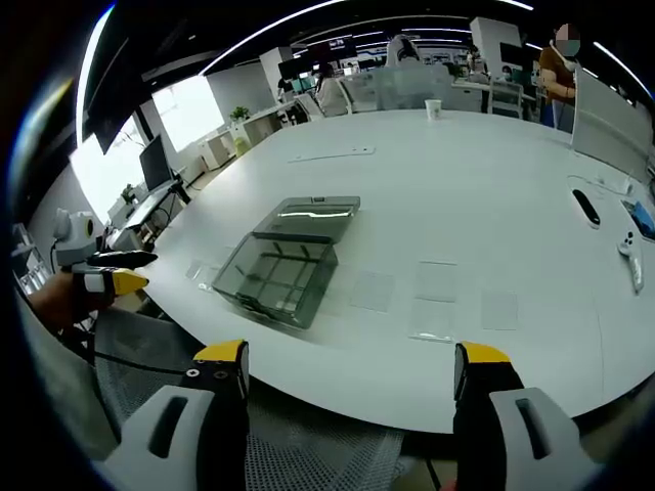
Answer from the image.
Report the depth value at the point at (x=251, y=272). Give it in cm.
33.9
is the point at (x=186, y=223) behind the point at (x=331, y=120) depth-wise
No
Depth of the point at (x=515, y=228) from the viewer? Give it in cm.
26.8
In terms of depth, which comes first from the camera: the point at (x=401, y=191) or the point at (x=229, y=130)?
point at (x=401, y=191)
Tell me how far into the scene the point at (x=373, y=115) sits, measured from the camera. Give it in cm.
91.7
